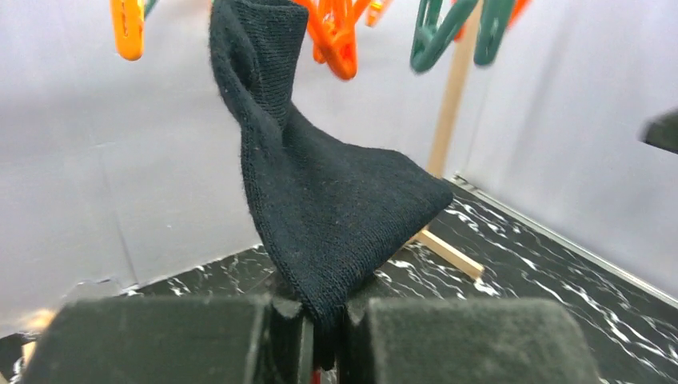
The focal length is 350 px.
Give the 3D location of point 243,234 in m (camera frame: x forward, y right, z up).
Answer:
(0.609, -0.157, -0.068)

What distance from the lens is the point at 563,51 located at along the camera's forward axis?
0.670 metres

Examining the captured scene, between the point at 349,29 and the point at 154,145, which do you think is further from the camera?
the point at 154,145

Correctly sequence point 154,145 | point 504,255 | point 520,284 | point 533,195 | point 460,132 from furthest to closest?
point 460,132 > point 533,195 > point 504,255 > point 520,284 > point 154,145

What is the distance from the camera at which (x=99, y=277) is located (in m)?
0.498

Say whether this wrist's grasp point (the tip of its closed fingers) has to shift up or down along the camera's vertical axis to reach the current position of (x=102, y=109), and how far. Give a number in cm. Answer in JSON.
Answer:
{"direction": "up", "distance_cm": 12.1}

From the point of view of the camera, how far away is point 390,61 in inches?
24.86

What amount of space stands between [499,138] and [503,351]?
35.21 inches

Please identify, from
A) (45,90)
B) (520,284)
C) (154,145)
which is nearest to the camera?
(45,90)

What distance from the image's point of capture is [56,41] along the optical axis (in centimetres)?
36.1

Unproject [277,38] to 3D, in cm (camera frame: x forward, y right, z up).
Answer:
(10.7, -1.7, 4.9)

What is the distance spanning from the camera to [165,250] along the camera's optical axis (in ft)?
1.766

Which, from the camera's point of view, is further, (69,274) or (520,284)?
(520,284)

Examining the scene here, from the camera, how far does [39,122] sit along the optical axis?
38.2cm

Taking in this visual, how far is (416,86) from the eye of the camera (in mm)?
698

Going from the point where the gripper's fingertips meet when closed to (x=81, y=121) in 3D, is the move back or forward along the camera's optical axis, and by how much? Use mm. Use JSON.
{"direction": "forward", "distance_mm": 255}

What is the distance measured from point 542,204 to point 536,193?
28 millimetres

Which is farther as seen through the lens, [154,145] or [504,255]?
[504,255]

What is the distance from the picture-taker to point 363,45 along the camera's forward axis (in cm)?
58.2

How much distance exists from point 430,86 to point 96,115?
0.594 m

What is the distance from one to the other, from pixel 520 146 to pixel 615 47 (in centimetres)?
24.6

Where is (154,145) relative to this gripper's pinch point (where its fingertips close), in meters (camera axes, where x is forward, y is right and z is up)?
(0.314, -0.237, 0.085)

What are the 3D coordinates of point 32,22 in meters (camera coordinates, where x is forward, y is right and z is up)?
(0.346, -0.304, 0.175)

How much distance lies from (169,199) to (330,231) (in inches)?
18.71

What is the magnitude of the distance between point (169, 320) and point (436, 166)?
0.589m

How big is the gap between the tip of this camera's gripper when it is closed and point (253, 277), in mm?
454

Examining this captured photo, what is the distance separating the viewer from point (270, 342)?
0.130ft
